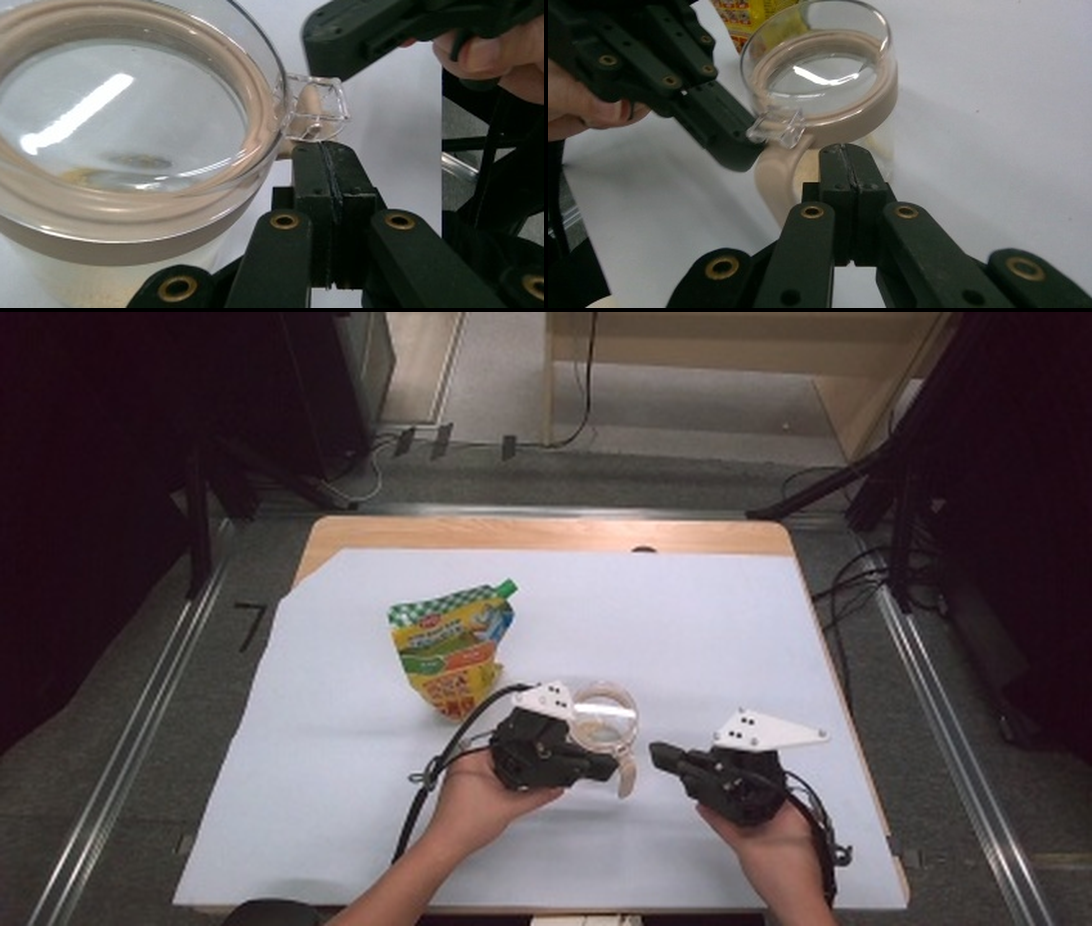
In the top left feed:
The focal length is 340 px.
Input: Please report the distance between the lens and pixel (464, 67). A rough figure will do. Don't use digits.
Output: Fifteen centimetres.
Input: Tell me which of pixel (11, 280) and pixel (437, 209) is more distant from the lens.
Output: Pixel (437, 209).
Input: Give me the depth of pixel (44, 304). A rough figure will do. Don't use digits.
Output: Thirteen centimetres.
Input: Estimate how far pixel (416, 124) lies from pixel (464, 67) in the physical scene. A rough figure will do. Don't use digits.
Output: Thirteen centimetres.
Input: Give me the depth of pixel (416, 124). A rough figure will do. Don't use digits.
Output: Twenty-eight centimetres.
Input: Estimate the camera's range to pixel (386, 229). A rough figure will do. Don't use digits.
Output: Seven centimetres.
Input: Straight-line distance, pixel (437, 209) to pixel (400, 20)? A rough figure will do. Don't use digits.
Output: Sixteen centimetres.
